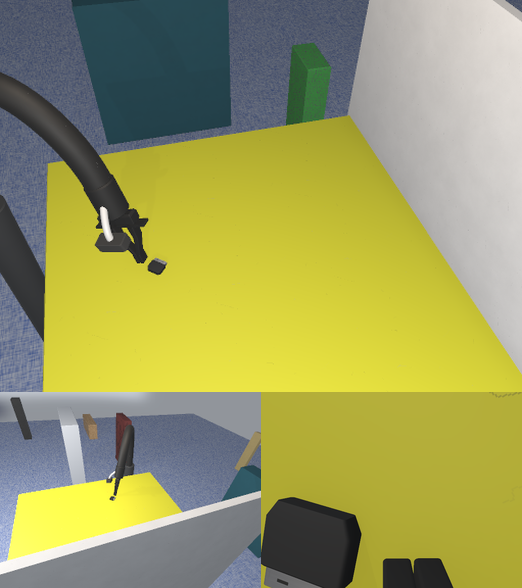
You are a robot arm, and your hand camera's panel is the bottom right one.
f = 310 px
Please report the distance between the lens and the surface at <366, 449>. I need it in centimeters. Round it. 10
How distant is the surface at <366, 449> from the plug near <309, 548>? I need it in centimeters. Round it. 4
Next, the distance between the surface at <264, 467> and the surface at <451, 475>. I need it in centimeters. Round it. 7
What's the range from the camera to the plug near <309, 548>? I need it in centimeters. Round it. 10
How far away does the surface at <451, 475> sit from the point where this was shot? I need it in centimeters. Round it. 10
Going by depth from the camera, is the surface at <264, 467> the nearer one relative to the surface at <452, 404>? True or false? False
